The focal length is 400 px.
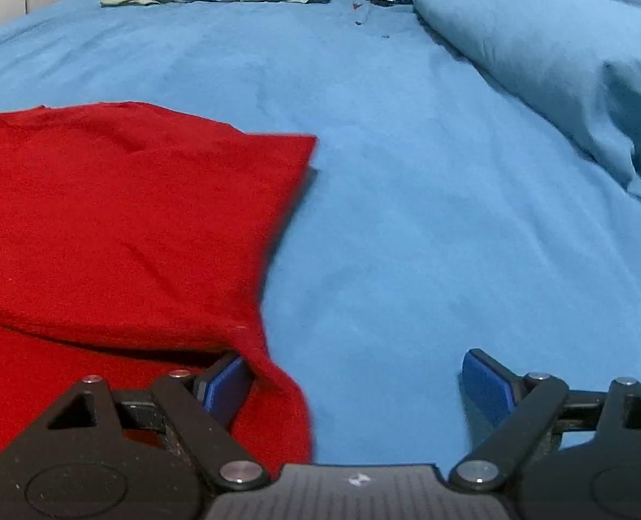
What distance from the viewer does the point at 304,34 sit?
54.5 centimetres

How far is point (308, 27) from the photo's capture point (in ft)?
1.968

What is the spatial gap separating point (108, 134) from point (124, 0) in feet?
3.028

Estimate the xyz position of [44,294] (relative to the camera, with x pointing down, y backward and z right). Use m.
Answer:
(0.013, -0.137, -0.115)

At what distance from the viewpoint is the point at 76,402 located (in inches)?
3.08

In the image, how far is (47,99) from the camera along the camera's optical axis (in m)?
0.338

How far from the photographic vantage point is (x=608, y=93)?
0.842 ft

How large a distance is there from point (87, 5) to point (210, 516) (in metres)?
1.248

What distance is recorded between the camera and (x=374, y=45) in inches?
20.58

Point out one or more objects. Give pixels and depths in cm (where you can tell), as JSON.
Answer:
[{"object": "bed", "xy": [406, 155]}, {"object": "red garment", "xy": [99, 219], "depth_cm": 17.2}]

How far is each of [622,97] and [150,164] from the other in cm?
35.7

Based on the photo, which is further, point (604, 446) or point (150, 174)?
point (150, 174)

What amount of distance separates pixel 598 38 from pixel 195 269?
38.8 cm

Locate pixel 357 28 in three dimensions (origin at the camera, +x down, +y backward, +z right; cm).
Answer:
(-40.5, -62.0, 5.7)

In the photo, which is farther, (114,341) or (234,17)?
(234,17)

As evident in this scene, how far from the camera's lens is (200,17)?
2.139ft

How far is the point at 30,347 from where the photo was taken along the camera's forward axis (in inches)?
5.04

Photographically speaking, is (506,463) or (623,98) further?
(623,98)
